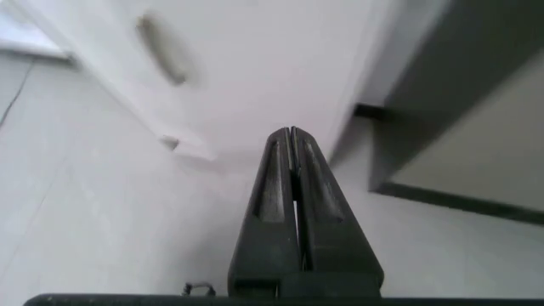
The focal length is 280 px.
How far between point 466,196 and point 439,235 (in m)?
0.180

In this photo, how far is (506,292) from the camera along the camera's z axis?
859 millimetres

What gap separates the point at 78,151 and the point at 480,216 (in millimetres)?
1521

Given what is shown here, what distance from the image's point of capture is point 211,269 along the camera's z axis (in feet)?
3.147

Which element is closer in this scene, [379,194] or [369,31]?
[369,31]

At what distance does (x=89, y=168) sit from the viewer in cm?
109.9

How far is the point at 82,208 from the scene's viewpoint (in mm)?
1053

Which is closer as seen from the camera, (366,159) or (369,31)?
(369,31)

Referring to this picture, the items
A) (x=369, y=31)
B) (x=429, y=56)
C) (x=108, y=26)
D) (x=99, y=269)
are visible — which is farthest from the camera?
(x=99, y=269)

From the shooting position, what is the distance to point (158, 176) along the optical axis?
3.517 ft

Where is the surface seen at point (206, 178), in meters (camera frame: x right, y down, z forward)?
(-0.242, 0.102, 1.056)

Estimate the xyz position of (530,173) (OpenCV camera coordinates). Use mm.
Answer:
(591, 51, 640)

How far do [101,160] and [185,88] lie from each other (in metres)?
0.723

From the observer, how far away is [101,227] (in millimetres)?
1027

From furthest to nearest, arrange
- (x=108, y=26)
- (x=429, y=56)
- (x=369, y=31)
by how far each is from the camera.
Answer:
1. (x=429, y=56)
2. (x=108, y=26)
3. (x=369, y=31)

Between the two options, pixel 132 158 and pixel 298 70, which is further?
pixel 132 158

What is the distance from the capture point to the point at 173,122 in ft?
2.624

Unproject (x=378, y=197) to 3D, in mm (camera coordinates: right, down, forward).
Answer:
(381, 163, 998)

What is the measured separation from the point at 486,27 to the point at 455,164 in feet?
1.027

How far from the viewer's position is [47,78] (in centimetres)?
124.4

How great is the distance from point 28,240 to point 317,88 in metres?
1.190

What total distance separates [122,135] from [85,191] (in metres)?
0.253

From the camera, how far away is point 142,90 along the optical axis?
25.94 inches
